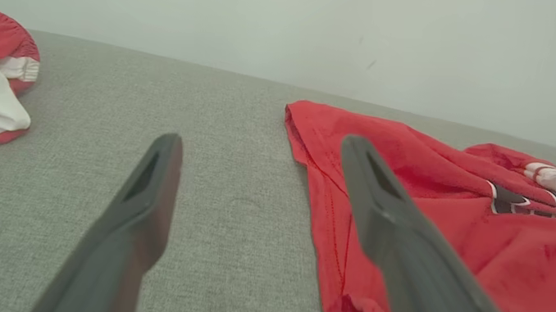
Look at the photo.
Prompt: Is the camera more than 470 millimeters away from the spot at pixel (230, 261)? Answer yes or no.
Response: no

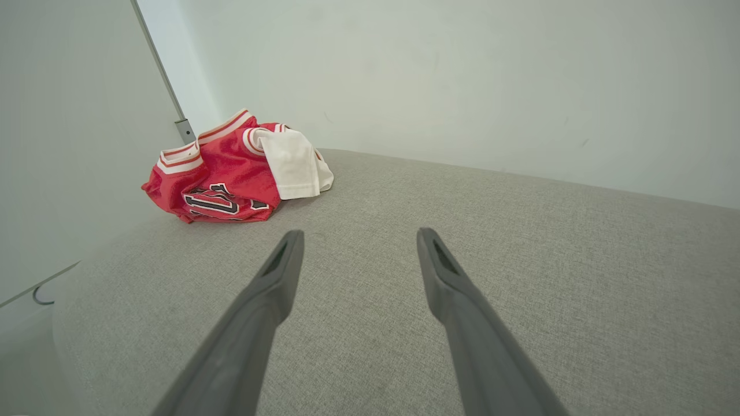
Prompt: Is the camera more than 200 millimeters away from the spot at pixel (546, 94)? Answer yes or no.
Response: yes

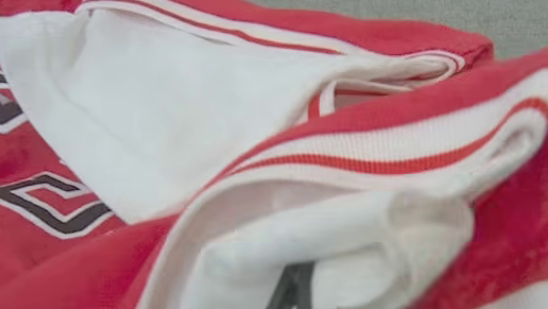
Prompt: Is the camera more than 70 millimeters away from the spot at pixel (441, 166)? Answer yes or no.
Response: yes

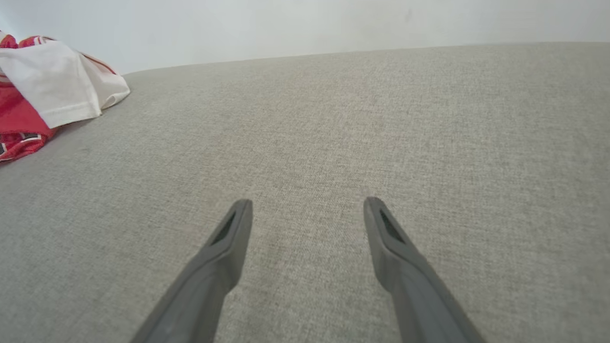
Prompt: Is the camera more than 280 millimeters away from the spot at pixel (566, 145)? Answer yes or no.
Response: no

